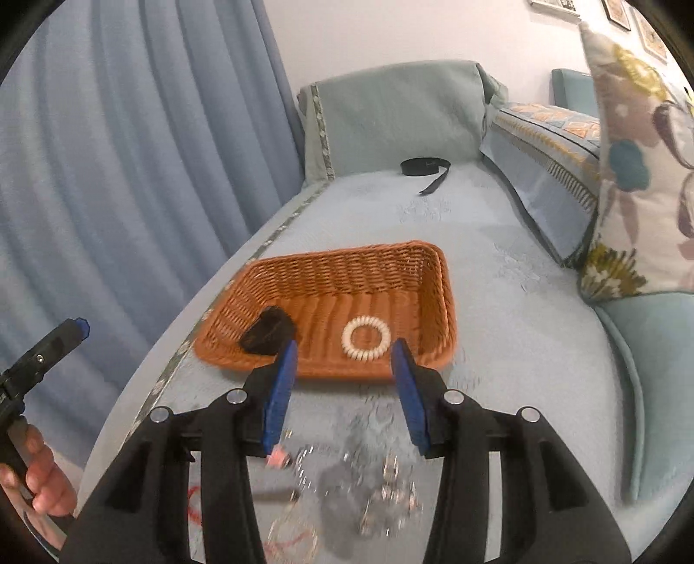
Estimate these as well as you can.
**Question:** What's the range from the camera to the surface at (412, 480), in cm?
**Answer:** About 17.4cm.

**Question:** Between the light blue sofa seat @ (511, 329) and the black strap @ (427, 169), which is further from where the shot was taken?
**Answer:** The more distant is the black strap.

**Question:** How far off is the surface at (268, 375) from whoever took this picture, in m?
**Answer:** The depth is 0.087m.

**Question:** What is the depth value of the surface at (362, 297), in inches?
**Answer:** Depth: 14.3in.

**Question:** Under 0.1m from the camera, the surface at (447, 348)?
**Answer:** no

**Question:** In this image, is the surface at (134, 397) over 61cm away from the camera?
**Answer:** no

